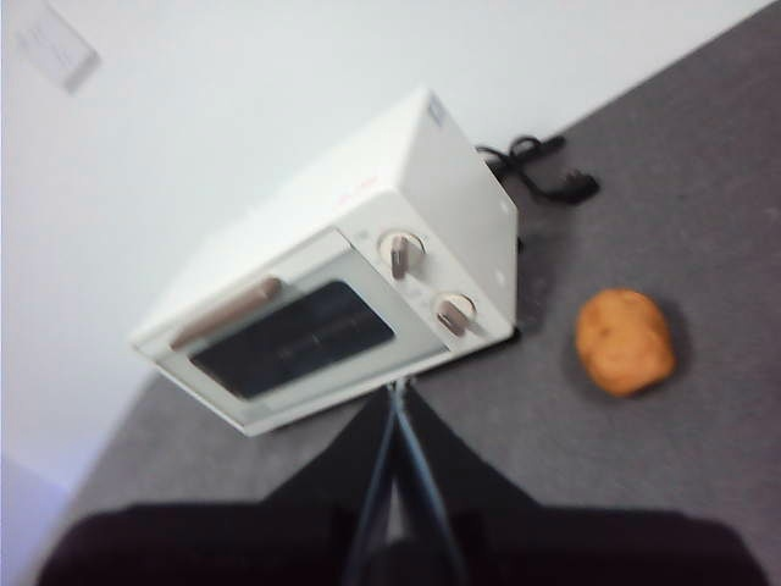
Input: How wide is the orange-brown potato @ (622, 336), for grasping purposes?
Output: About 6.5cm
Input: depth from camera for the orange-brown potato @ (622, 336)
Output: About 36.9cm
